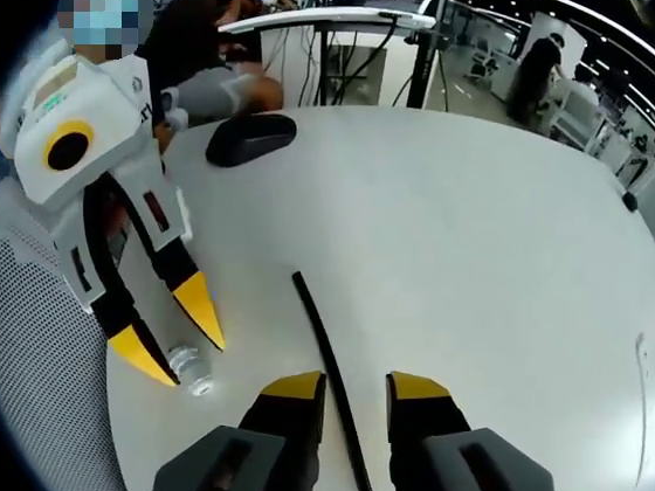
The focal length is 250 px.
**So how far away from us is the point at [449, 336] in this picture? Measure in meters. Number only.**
0.142

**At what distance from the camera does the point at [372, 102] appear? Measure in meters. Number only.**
1.721

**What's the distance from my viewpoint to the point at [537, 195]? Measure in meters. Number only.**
0.229

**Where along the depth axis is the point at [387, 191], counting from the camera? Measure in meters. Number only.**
0.213

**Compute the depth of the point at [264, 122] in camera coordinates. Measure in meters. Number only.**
0.232

